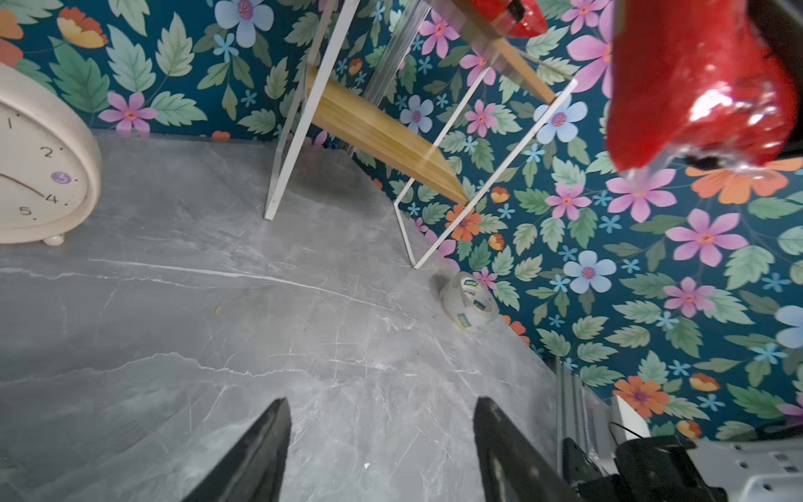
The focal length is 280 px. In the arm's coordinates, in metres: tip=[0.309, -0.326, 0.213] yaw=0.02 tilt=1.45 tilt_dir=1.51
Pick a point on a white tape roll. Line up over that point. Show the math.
White tape roll: pixel (466, 298)
Where the gripper would land: below the image
Offset right in the image ~ 0.257 m
Offset up in the image ~ 0.316 m
Image right, in the arm's axes = (cos(yaw), sin(yaw)) = (cos(0.02), sin(0.02)) = (1.000, 0.020)
Image up, in the arm's axes = (-sin(yaw), cos(yaw)) = (-0.020, 1.000)
Move = offset right * image right + offset up * image up = 0.257 * (1.000, 0.020) + 0.316 * (-0.020, 1.000) = (0.251, 0.321) m
Target = tip + move = (0.309, -0.326) + (0.251, 0.321) = (0.560, -0.005) m
Length of the move = sqrt(0.251**2 + 0.321**2) = 0.407 m
Lined up before moving (within 0.02 m)? 0.407 >= 0.02, so no
